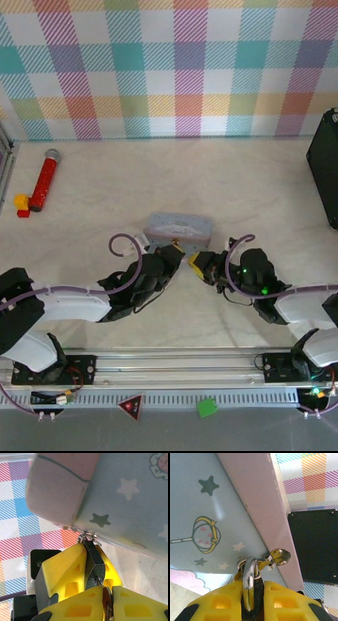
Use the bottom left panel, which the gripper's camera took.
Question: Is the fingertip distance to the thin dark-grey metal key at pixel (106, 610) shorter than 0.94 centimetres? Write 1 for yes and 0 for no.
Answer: 0

